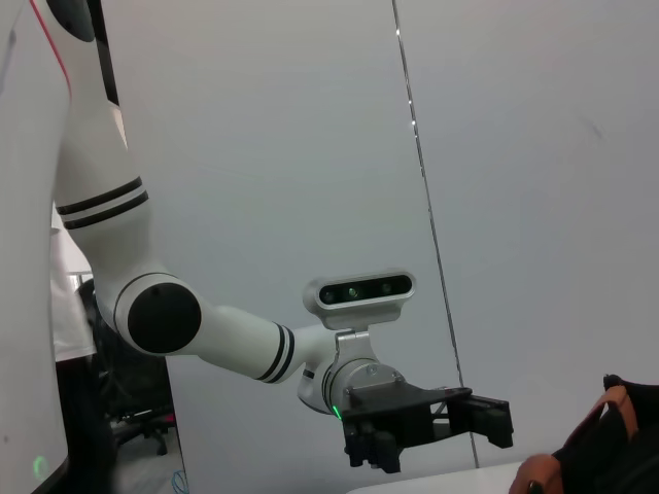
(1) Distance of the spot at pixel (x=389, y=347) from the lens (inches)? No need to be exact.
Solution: about 35 inches
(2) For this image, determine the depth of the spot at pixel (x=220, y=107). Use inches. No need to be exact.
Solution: about 35 inches
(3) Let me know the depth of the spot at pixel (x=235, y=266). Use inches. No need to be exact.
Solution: about 35 inches
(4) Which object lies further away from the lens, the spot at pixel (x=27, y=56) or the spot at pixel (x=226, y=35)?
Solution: the spot at pixel (x=226, y=35)
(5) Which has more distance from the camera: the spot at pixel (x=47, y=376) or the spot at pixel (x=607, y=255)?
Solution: the spot at pixel (x=607, y=255)
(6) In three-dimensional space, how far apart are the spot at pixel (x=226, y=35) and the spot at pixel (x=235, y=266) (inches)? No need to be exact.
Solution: about 13 inches
